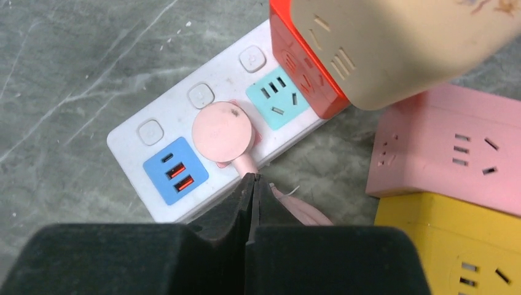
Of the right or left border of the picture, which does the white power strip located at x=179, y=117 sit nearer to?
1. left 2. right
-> 1
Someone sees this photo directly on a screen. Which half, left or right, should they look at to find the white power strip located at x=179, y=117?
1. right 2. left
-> 2
